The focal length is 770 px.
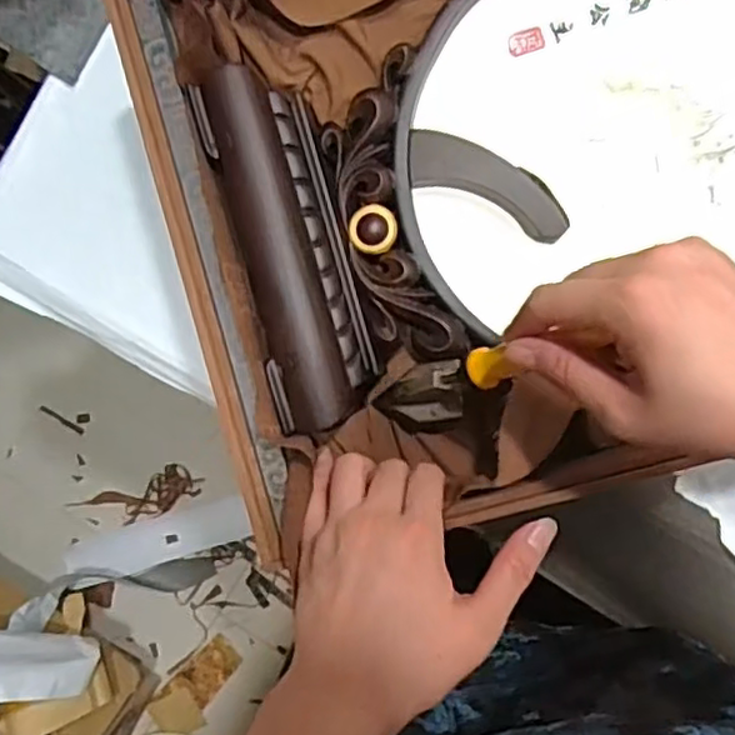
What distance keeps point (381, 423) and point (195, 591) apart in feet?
3.52

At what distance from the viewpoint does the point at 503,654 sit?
46.9 centimetres

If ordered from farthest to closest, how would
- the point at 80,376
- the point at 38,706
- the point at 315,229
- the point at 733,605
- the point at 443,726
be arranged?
1. the point at 80,376
2. the point at 38,706
3. the point at 733,605
4. the point at 315,229
5. the point at 443,726

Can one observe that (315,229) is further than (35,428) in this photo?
No

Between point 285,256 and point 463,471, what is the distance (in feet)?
0.55

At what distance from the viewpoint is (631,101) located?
0.47m

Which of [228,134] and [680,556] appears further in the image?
[680,556]

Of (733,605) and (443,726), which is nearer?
(443,726)

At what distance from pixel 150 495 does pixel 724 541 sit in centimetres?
109.1

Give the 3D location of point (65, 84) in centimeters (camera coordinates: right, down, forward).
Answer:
(-22.6, -21.2, 57.8)

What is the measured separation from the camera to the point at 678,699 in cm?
37.8

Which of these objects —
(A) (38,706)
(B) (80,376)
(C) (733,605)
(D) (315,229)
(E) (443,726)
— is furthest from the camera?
(B) (80,376)

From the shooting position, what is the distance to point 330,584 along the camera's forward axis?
1.234ft

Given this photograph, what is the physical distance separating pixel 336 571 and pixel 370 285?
172mm

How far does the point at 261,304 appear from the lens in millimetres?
450

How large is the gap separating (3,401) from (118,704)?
0.59 m

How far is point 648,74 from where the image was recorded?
0.47 meters

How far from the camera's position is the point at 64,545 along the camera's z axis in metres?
1.42

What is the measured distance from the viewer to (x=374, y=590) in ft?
1.20

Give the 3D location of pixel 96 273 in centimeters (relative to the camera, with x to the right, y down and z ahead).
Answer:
(-21.1, -7.4, 60.2)

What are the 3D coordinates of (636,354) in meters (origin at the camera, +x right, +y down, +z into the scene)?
(0.106, -0.005, 0.302)

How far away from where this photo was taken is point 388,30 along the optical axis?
0.47m

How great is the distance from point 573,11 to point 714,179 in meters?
0.13
